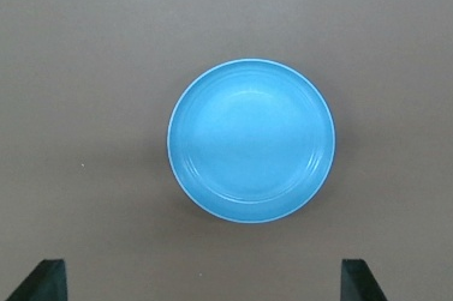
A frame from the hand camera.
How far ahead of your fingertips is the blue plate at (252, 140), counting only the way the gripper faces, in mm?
404 millimetres
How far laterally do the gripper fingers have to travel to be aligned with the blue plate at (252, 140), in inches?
1.3 inches to the right
